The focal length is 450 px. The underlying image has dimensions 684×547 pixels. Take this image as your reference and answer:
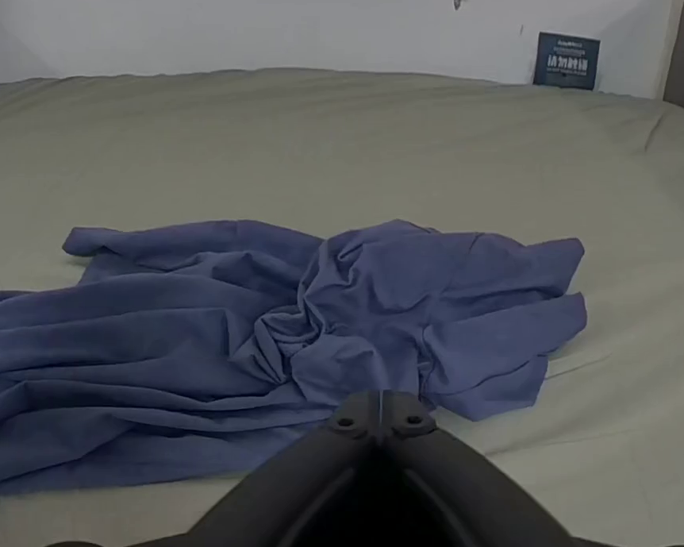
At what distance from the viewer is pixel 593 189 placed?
52.1 cm

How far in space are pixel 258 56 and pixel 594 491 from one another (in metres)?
1.15

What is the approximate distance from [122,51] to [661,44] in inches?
58.45

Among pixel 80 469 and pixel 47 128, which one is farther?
pixel 47 128

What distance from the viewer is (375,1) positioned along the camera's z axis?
92.8cm

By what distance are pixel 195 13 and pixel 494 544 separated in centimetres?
126.8

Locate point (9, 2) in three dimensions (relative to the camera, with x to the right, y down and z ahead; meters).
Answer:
(-1.144, -0.832, 1.053)

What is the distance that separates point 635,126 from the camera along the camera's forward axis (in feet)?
2.27

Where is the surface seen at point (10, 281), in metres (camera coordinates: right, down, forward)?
(-0.356, 0.021, 0.406)

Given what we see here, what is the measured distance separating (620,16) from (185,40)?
1135 millimetres

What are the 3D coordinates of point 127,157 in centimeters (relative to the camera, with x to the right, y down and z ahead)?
(-32.7, -16.4, 62.0)

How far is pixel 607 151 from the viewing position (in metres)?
0.60

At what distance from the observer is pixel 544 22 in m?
0.87

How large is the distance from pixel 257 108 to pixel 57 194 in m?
0.38

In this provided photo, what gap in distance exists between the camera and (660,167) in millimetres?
566

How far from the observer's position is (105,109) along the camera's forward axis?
0.79 m

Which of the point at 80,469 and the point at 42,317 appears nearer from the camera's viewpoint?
the point at 80,469

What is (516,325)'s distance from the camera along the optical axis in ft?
1.08

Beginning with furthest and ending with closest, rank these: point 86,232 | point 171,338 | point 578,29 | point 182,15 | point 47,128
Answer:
point 182,15, point 578,29, point 47,128, point 86,232, point 171,338

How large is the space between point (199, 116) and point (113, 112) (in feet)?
0.68

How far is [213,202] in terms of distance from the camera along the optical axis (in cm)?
51.5

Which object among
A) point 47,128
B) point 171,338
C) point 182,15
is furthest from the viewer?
point 182,15
